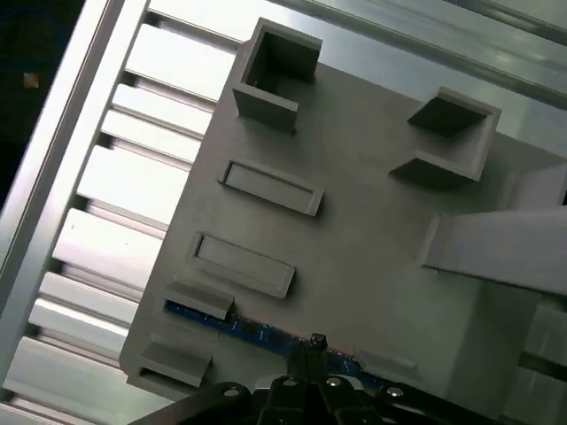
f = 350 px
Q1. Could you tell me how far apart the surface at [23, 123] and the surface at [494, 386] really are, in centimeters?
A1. About 123.1 centimeters apart.

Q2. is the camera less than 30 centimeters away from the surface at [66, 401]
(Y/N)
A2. Y

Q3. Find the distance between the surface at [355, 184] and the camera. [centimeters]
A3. About 20.3 centimeters.

